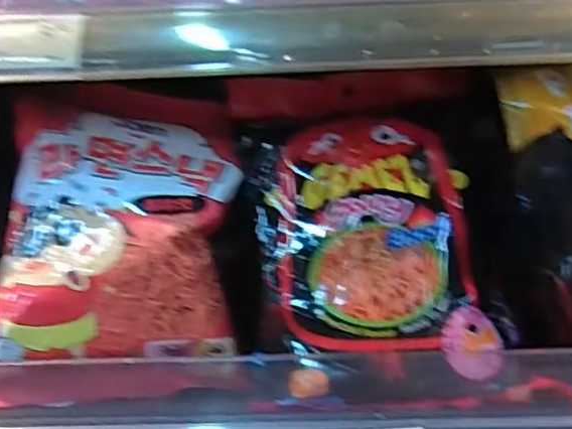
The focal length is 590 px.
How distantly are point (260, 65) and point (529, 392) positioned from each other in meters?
0.221

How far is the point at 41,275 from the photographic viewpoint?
327mm

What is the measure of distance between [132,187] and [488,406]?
0.226 m

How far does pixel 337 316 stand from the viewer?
0.317 metres

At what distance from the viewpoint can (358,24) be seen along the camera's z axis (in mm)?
312

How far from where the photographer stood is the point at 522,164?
0.332m

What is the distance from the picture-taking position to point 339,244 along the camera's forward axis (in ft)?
1.087

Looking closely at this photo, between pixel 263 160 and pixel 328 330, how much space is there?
110mm

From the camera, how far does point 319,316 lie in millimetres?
318

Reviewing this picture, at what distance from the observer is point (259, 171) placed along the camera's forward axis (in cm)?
35.7

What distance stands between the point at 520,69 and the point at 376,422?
8.10 inches

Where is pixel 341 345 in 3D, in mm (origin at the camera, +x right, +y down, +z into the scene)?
(30, 70, 314)

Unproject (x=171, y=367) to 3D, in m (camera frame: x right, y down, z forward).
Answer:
(-0.066, 0.088, 0.342)

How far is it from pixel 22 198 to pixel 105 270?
0.238ft

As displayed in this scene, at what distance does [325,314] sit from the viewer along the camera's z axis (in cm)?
31.8

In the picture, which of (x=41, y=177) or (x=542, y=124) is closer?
(x=542, y=124)

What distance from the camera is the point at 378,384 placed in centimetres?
30.8

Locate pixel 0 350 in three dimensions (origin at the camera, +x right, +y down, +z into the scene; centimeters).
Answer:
(-15.9, 7.6, 32.8)

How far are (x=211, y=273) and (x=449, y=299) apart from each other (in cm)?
13.5
